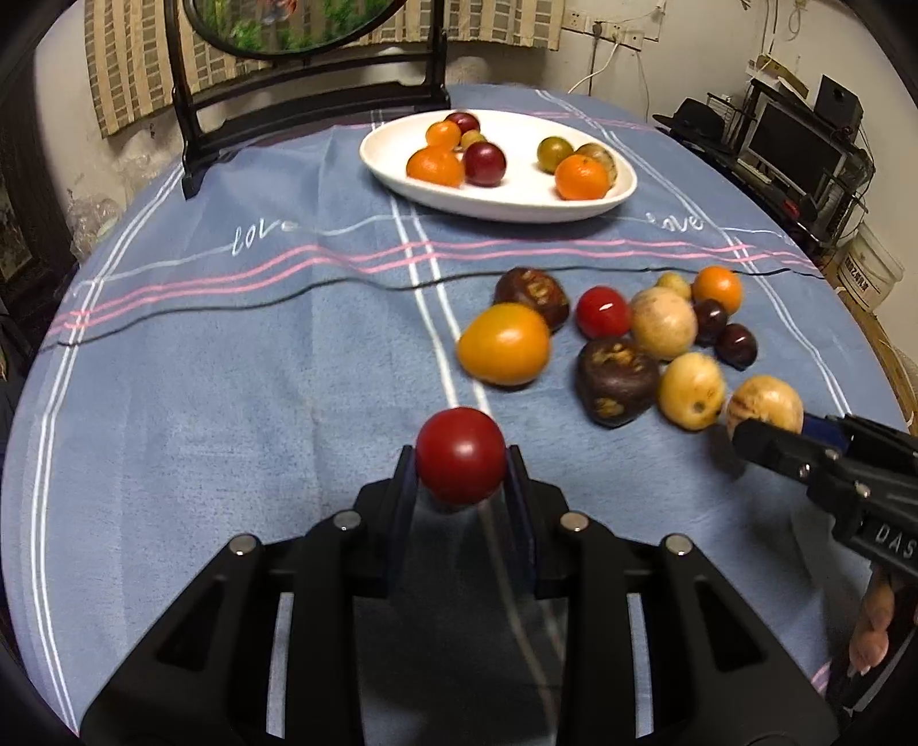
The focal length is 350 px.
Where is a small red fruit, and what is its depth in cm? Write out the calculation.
Position in the image: (460, 462)
Endpoints: (445, 410), (476, 504)
Span in pixels = sqrt((476 - 445)^2 + (504 - 410)^2) = 99 px
True span: about 3.2 cm
Distance from the camera = focal length * true span / span in pixels = 350 * 3.2 / 99 = 11.3 cm
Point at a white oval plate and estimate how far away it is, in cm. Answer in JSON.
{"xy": [390, 150], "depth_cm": 29.8}
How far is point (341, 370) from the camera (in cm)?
16.8
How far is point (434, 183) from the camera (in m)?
0.233
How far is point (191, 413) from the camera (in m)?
0.144
